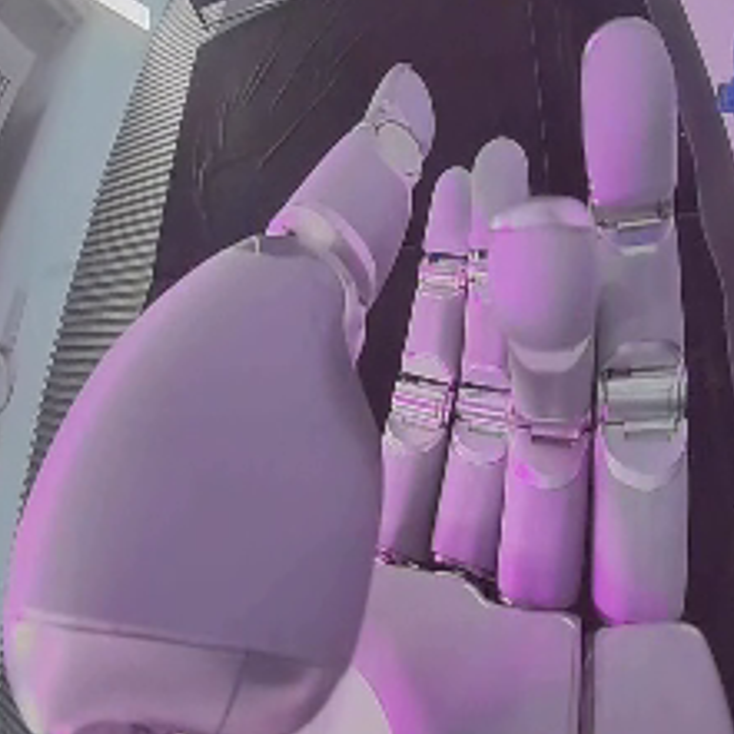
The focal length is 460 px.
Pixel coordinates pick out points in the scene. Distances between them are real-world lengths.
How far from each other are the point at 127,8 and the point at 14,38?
68.7cm

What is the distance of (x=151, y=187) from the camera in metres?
1.335

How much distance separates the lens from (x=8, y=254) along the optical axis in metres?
1.645

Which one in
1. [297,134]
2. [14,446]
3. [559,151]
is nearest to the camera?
[559,151]

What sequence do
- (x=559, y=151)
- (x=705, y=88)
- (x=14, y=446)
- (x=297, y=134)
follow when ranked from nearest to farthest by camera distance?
(x=705, y=88), (x=559, y=151), (x=297, y=134), (x=14, y=446)

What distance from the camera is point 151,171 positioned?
4.436ft

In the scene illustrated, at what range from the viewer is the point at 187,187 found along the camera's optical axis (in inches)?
46.27

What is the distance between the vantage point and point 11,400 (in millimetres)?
1422

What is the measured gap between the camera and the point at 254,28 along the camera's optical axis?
1242mm

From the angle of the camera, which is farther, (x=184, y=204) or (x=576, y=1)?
(x=184, y=204)

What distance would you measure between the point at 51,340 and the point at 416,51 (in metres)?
1.456

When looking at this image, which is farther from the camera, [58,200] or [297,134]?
[58,200]

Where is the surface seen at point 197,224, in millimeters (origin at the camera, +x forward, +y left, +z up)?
(1123, 451, 300)

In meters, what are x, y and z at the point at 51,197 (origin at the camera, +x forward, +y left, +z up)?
(1.625, 1.383, 0.564)

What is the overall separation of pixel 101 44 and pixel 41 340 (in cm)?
131.4

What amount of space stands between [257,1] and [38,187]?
1.275m

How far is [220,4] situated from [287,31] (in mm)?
442

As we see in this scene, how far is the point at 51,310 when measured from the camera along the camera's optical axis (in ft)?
4.758

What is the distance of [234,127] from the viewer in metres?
1.158

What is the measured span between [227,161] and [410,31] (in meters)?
0.557

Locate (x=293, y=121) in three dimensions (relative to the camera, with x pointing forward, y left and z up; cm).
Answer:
(106.8, 18.4, 50.0)

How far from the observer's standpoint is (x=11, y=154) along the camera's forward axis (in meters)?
1.756

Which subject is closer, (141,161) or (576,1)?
(576,1)
